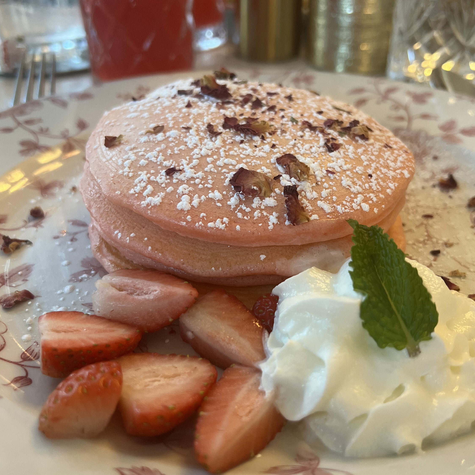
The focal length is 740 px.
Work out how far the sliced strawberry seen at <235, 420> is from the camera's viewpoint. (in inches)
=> Around 8 in.
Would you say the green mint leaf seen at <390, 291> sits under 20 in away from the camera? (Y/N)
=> Y.
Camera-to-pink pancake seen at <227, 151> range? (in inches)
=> Somewhere near 9 in.
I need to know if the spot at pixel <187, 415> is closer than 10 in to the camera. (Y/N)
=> Y.
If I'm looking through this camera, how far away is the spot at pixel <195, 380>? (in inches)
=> Around 8 in.
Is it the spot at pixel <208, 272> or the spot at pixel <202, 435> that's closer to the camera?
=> The spot at pixel <202, 435> is nearer the lens.
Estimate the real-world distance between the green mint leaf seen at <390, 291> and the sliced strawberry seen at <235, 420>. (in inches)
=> It's about 2 in.
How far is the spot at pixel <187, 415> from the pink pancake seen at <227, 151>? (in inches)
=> Approximately 3 in.
